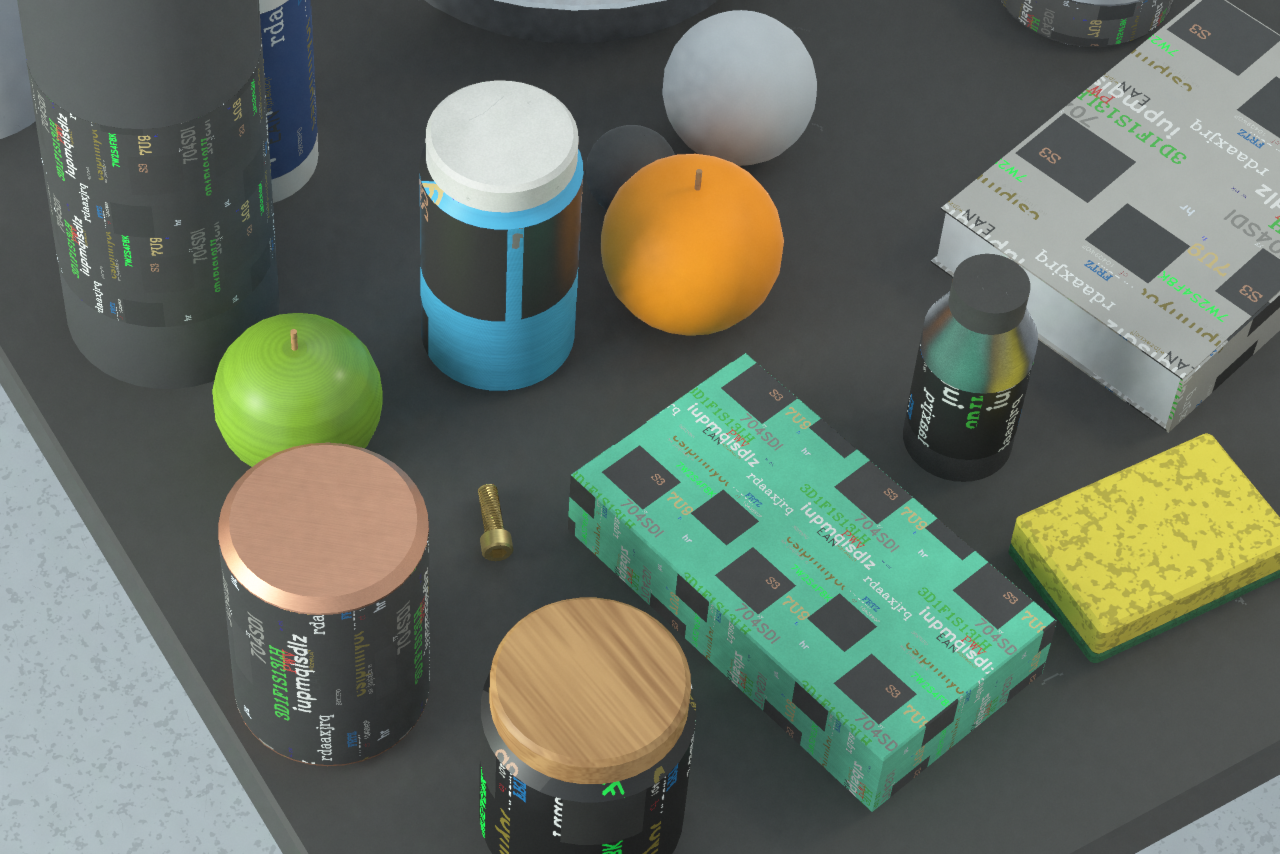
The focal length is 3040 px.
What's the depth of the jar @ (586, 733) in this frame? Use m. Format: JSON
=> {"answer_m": 1.04}
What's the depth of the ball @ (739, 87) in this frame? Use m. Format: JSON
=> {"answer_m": 1.28}
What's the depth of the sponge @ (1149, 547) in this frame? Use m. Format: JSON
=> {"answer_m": 1.19}
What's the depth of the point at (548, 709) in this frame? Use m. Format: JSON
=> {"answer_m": 1.04}
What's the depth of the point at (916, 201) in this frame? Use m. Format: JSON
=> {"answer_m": 1.32}
